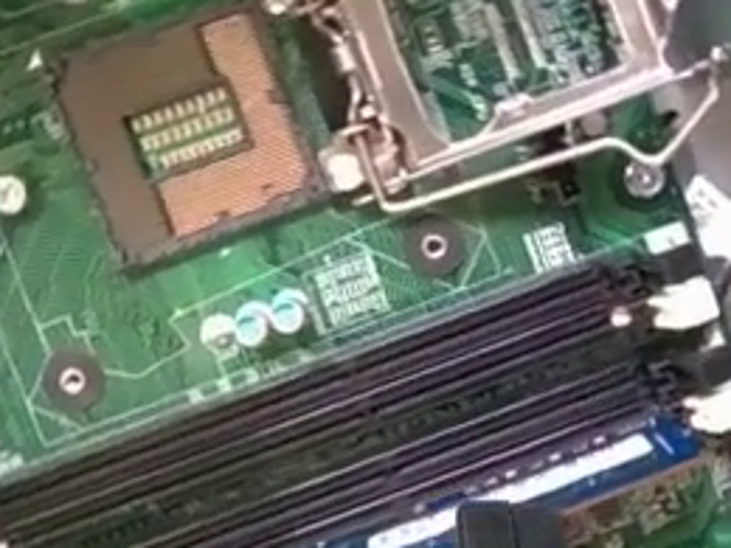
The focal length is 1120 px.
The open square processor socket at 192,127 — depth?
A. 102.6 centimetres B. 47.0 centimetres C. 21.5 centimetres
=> C
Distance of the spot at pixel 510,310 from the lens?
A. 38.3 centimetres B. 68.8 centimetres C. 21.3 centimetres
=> C
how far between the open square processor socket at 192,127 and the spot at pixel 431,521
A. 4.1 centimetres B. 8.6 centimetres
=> B
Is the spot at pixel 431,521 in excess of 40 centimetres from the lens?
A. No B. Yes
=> A
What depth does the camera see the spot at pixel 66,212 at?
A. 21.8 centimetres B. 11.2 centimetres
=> A
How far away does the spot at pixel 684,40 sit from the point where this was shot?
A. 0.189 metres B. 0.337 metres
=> A
